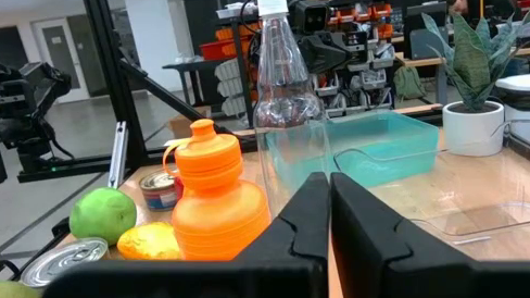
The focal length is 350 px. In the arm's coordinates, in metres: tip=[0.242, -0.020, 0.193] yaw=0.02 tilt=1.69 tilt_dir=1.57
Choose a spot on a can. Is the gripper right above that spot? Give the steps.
Can: pixel (86, 250)
Going straight down, the gripper lands: below the image
Offset right in the image ≈ -0.275 m
Offset up in the image ≈ 0.269 m
Image right, in the arm's axes = (cos(yaw), sin(yaw)) = (cos(0.02), sin(0.02)) = (1.000, 0.020)
Image up, in the arm's axes = (-sin(yaw), cos(yaw)) = (-0.020, 1.000)
Move = offset right × image right + offset up × image up = -0.275 × (1.000, 0.020) + 0.269 × (-0.020, 1.000) = (-0.280, 0.264) m
New position = tip + move = (0.242, -0.020) + (-0.280, 0.264) = (-0.038, 0.244) m
Length of the move = √((-0.280)² + 0.264²) = 0.385 m
Lined up (within 0.02 m)? 0.385 ≥ 0.02, so no
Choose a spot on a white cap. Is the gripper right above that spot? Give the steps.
White cap: pixel (272, 1)
Going straight down, the gripper lands: below the image
Offset right in the image ≈ -0.018 m
Offset up in the image ≈ 0.283 m
Image right, in the arm's axes = (cos(yaw), sin(yaw)) = (cos(0.02), sin(0.02)) = (1.000, 0.020)
Image up, in the arm's axes = (-sin(yaw), cos(yaw)) = (-0.020, 1.000)
Move = offset right × image right + offset up × image up = -0.018 × (1.000, 0.020) + 0.283 × (-0.020, 1.000) = (-0.024, 0.283) m
New position = tip + move = (0.242, -0.020) + (-0.024, 0.283) = (0.218, 0.263) m
Length of the move = √((-0.024)² + 0.283²) = 0.284 m
Lined up (within 0.02 m)? 0.284 ≥ 0.02, so no
